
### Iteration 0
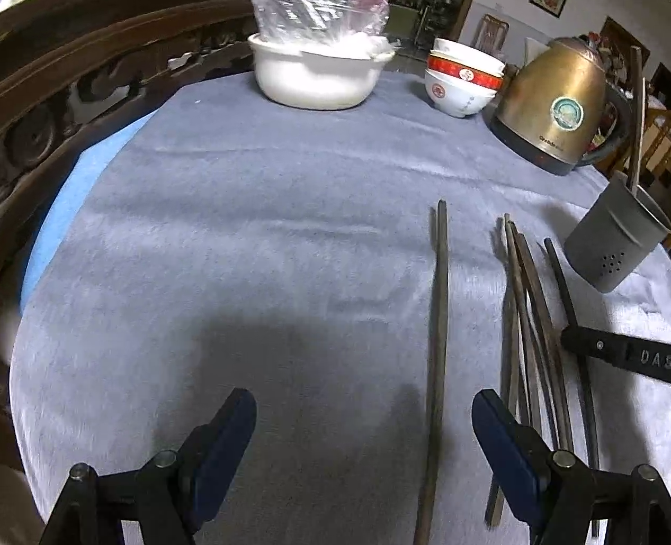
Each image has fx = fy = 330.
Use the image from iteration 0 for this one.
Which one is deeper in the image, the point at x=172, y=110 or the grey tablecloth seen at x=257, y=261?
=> The point at x=172, y=110.
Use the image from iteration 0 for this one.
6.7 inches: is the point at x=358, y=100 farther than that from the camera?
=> Yes.

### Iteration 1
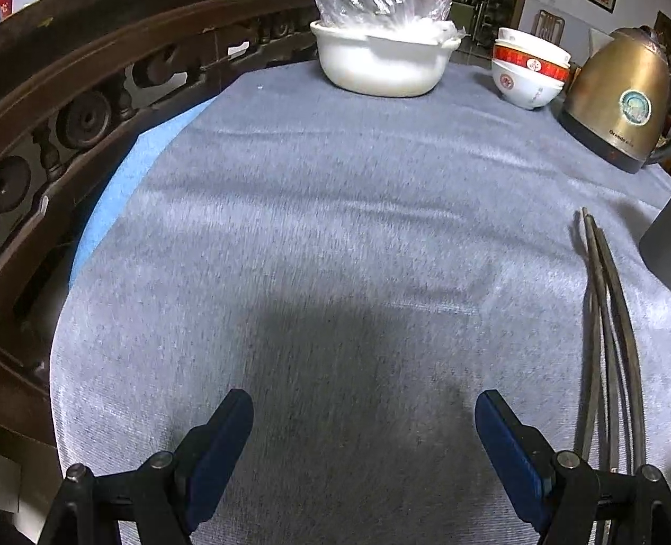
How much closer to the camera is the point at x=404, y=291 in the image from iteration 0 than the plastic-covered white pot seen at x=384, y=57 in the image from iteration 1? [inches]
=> 3.7 inches.

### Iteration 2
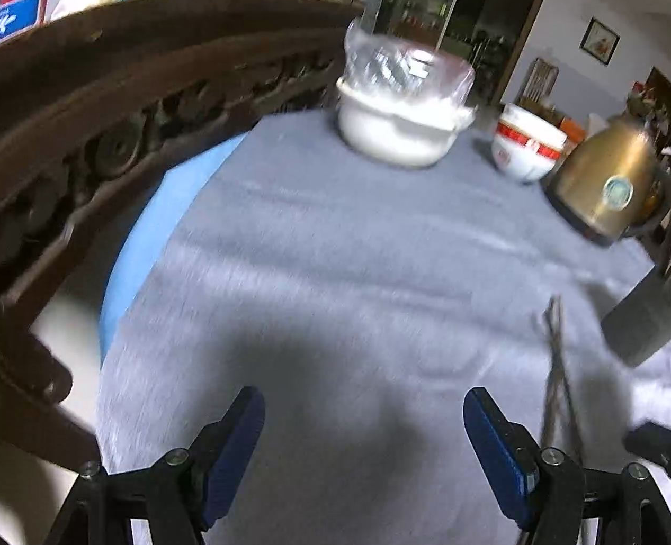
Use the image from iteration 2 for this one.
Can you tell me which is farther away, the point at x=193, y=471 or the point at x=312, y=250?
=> The point at x=312, y=250.
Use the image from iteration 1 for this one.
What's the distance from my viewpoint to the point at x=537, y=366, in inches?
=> Approx. 5.5 inches.

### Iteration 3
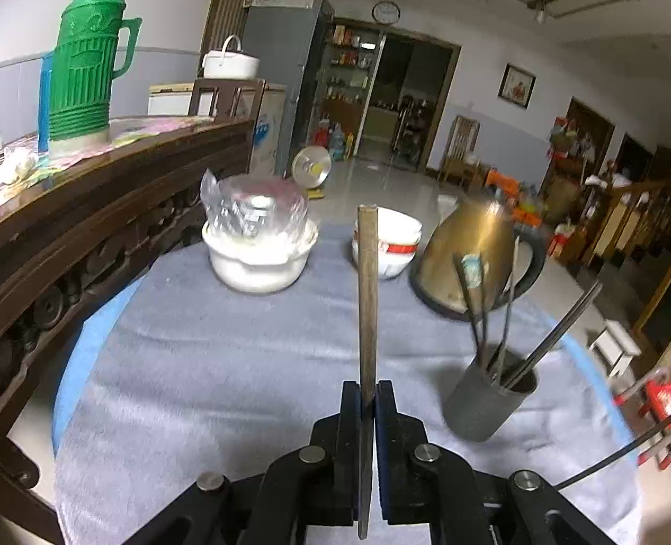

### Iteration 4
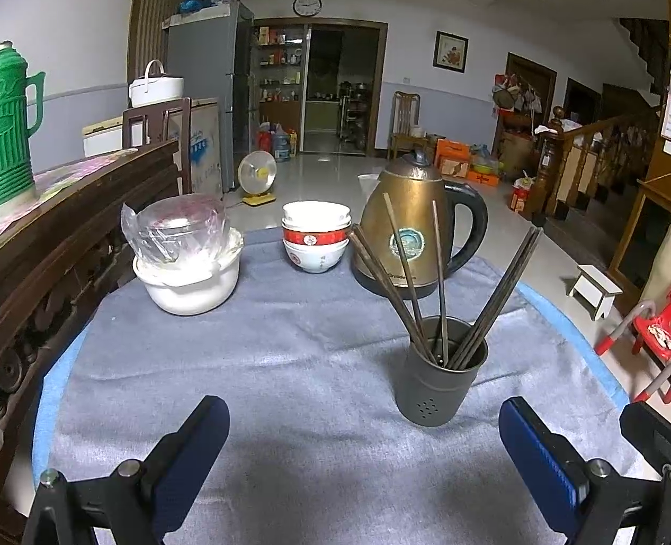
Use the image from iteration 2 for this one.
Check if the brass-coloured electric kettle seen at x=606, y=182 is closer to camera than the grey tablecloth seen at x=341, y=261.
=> No.
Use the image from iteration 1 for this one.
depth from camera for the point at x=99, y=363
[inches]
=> Approx. 5.3 inches.
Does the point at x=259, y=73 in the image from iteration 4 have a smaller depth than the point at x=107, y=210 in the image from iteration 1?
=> No.
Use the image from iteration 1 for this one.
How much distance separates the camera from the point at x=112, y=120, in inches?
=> Approx. 10.0 inches.
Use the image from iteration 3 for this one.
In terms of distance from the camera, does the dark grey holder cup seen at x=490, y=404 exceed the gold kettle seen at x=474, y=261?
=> No.
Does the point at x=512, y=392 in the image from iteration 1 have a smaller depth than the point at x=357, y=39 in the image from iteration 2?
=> Yes.
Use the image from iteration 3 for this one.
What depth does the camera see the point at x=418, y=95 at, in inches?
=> Approx. 162.6 inches.
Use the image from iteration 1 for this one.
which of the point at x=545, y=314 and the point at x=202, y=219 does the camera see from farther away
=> The point at x=202, y=219.
